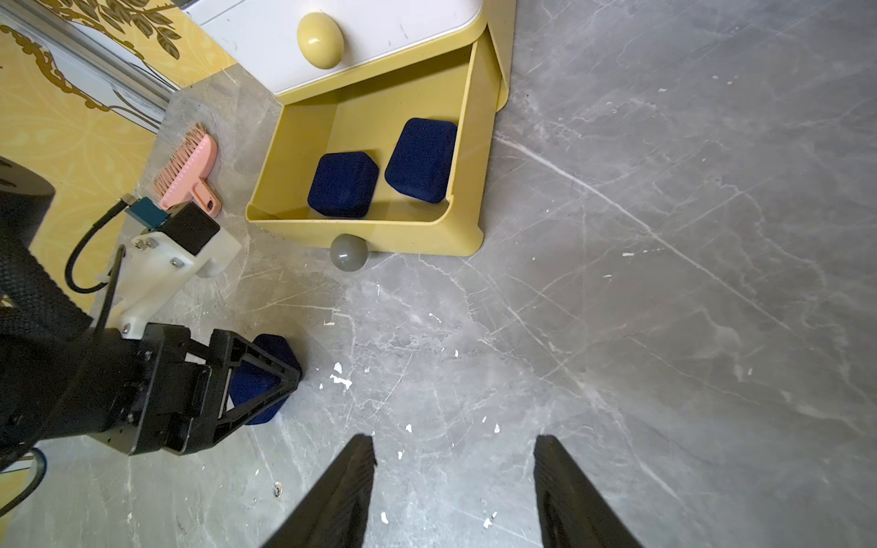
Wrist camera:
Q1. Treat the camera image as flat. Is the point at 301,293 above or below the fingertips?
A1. Above.

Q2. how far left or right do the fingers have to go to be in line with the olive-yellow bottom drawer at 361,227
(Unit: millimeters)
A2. Left by 63 millimeters.

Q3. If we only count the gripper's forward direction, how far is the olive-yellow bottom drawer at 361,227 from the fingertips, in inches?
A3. 5.8 inches.

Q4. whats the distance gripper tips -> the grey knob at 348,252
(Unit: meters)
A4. 0.175 meters.

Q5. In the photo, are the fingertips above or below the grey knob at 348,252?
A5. Below.

